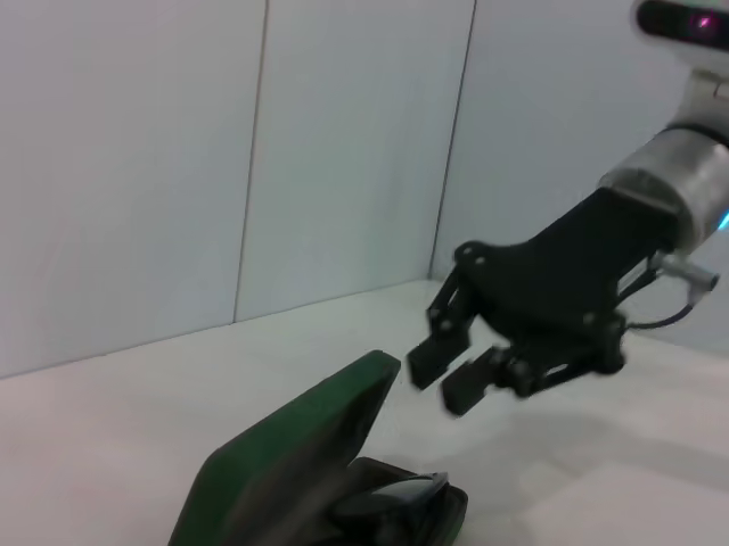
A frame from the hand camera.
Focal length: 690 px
1. Which of these is closer to the viewer: the point at (114, 142) or the case located at (308, 472)?
a) the case located at (308, 472)
b) the point at (114, 142)
a
2. Which of these is closer to the viewer: the point at (390, 297) or the point at (78, 397)?
a) the point at (390, 297)
b) the point at (78, 397)
b
3. Which of these is closer to the viewer: the point at (333, 324) or the point at (164, 530)?
a) the point at (164, 530)
b) the point at (333, 324)
a
4. Which of these is closer to the viewer: the point at (332, 130) or the point at (643, 242)?
a) the point at (643, 242)
b) the point at (332, 130)
a
5. Using depth, how far is the point at (332, 130) from the case located at (308, 472)?
a) 436 mm
b) 295 mm
a
